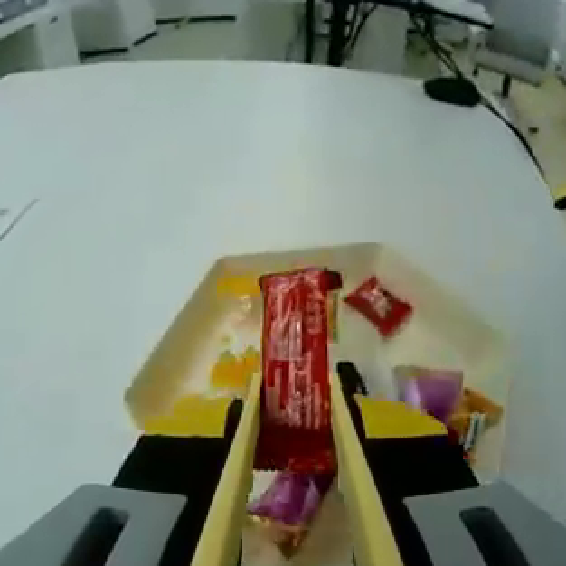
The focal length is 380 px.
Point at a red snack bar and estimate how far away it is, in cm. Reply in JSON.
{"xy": [387, 310], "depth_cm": 24.2}
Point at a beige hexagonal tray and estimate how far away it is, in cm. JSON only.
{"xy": [443, 333], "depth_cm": 23.2}
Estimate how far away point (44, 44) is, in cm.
209.4
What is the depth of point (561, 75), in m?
3.152
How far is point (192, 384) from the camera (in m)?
0.213
